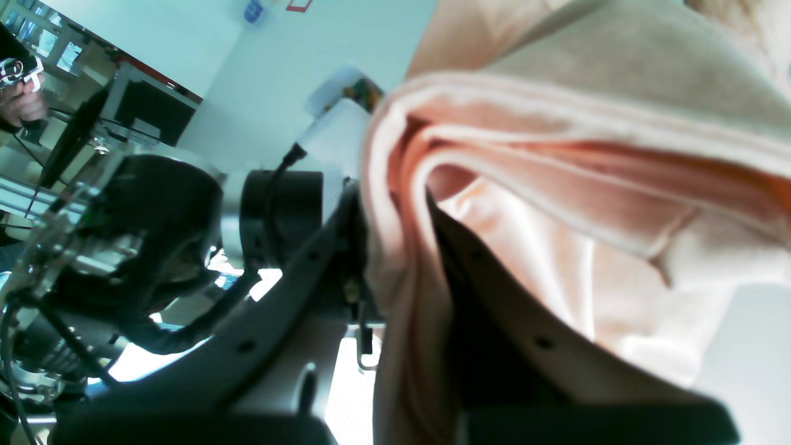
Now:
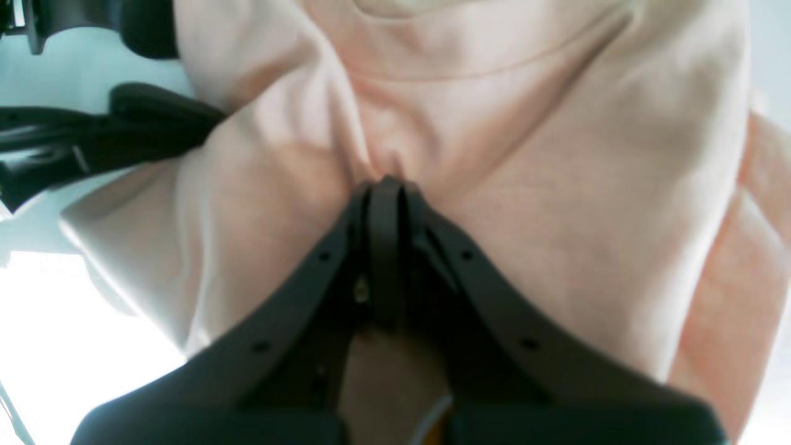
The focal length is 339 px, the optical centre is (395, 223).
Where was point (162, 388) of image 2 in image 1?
on the gripper
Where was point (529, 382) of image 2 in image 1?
on the gripper
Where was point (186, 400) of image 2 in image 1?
on the gripper
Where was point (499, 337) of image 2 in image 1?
on the gripper
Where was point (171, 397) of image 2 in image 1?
on the gripper
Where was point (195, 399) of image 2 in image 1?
on the gripper
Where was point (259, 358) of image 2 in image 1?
on the gripper
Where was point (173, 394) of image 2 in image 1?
on the gripper
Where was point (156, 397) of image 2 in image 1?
on the gripper
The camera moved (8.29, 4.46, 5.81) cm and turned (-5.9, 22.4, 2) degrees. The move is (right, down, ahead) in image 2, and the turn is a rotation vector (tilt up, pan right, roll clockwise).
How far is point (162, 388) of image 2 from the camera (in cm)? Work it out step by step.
Match in image 1: it moves with the camera, so can't triangulate
Estimated depth ≈ 5.0 cm
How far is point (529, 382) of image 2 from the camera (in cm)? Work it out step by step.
Match in image 1: it moves with the camera, so can't triangulate
Estimated depth ≈ 5.3 cm
